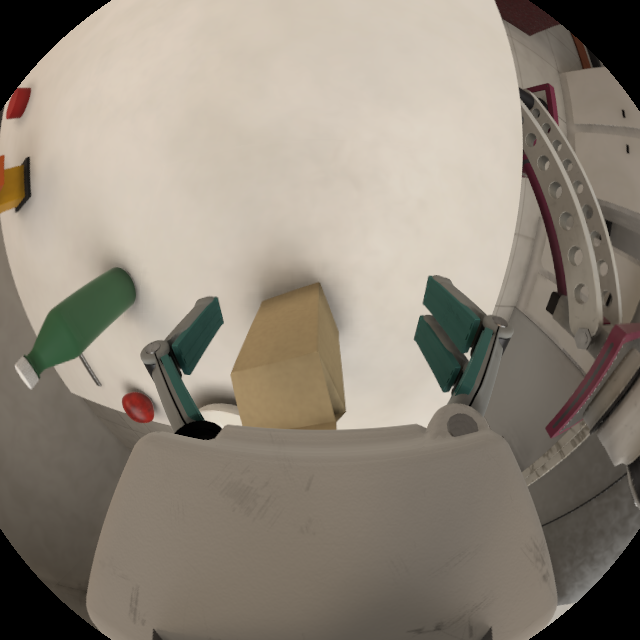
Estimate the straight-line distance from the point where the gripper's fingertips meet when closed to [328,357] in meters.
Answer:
0.073

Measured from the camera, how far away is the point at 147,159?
7.09 inches

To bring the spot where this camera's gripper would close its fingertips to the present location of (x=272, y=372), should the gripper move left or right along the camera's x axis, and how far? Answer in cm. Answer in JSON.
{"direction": "left", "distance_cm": 3.7}

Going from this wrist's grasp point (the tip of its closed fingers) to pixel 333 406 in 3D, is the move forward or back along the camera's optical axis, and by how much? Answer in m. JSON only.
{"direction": "forward", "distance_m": 0.055}

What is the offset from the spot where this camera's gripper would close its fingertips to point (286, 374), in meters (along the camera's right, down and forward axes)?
(-0.026, 0.047, 0.036)

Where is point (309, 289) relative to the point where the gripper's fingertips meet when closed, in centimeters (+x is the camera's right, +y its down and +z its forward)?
(-1.3, -2.9, 13.5)

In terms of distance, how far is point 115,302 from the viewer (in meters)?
0.229

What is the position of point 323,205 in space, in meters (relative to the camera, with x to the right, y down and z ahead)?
(0.004, -0.123, 0.227)

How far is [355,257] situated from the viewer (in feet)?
0.849

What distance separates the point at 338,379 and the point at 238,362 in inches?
3.60

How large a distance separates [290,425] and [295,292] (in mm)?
158

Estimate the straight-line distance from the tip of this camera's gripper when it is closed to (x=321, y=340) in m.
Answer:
0.061

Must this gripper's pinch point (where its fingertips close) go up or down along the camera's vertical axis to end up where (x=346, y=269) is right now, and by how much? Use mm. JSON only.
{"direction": "up", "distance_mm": 53}

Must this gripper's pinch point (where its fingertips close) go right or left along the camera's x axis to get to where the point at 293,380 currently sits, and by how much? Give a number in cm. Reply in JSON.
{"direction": "left", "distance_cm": 2.0}

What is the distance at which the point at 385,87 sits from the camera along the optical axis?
14.9cm

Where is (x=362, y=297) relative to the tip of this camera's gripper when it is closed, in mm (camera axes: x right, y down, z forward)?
(53, -22, 156)

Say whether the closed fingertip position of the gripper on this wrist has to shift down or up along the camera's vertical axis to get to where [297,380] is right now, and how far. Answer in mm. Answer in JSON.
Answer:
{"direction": "down", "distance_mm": 51}

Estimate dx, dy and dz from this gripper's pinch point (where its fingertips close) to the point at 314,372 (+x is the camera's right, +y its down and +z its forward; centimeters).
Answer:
(-0.5, 4.4, 3.2)

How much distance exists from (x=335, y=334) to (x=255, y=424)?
145mm

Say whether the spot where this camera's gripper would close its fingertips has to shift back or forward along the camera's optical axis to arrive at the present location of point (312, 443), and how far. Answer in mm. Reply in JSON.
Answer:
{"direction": "back", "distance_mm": 90}
